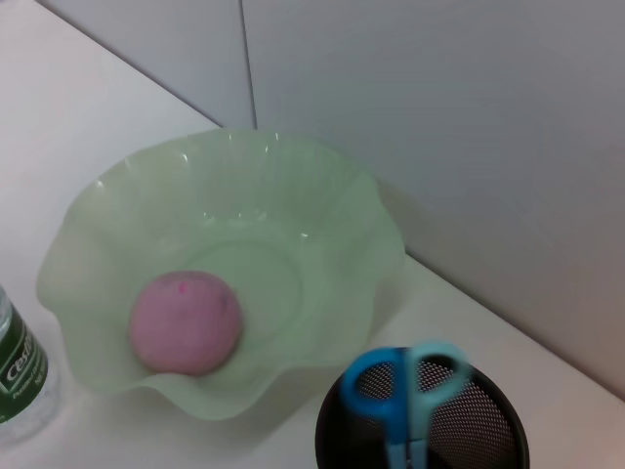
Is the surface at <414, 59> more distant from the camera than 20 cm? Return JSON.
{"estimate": true}
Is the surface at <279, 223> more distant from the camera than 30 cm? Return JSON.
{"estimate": true}
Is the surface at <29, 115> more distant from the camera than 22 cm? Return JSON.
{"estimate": true}
